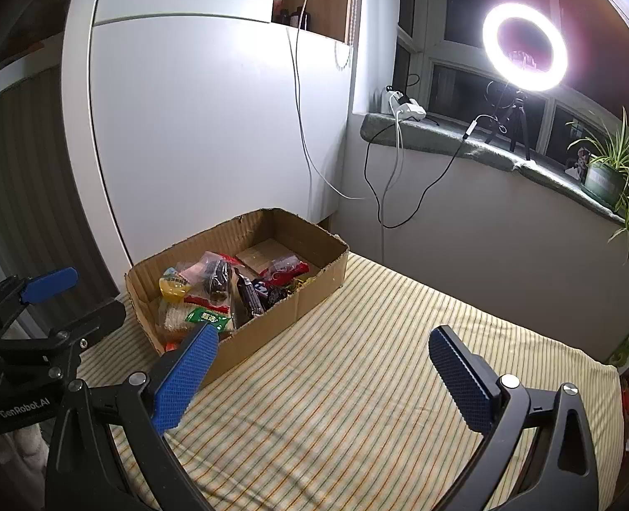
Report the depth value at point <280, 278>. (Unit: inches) 11.8 inches
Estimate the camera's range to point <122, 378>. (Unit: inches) 8.0 inches
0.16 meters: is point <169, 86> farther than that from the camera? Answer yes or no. yes
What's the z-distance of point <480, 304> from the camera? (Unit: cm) 64.2 centimeters
